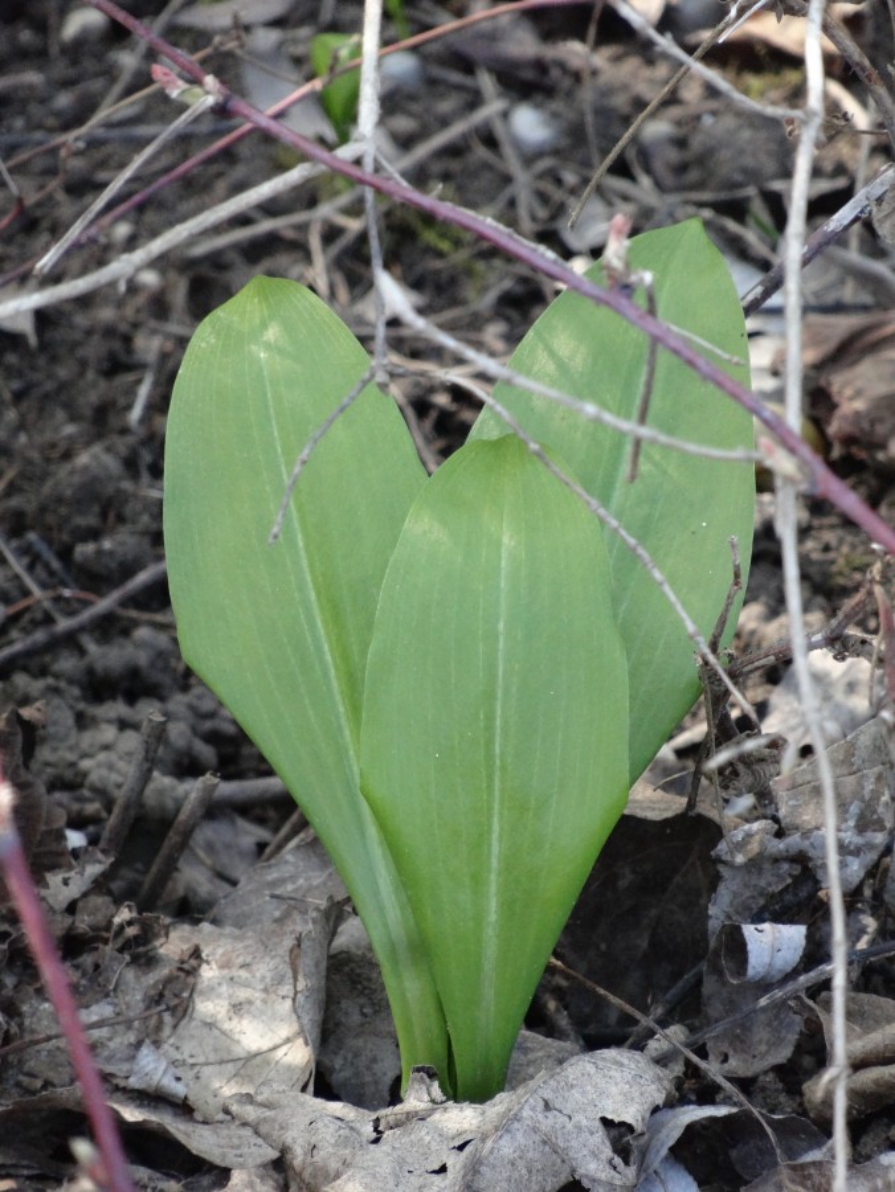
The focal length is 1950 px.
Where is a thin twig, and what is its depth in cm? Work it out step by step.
Position in the image: (587, 500)
Edges: (388, 282), (753, 715)
Span in the image = √((753 − 388)² + (715 − 282)²) = 566 px
Physical span ≈ 9.2 cm
Distance = focal length × physical span ÷ span in the image = 1950 × 9.2 ÷ 566 = 31.7 cm
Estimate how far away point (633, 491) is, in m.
0.376
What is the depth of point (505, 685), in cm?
34.2
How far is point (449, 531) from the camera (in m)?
0.341
